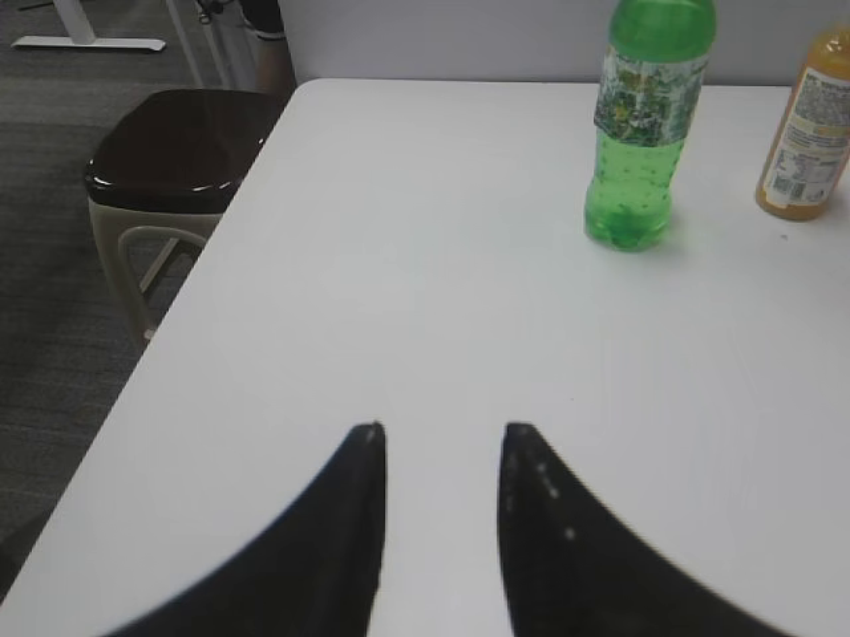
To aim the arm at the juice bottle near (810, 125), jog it 249 mm to the right and 28 mm up.
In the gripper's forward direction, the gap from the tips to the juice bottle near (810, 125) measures 350 mm.
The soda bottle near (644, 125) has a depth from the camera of 401 mm.
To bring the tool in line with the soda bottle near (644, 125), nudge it right.
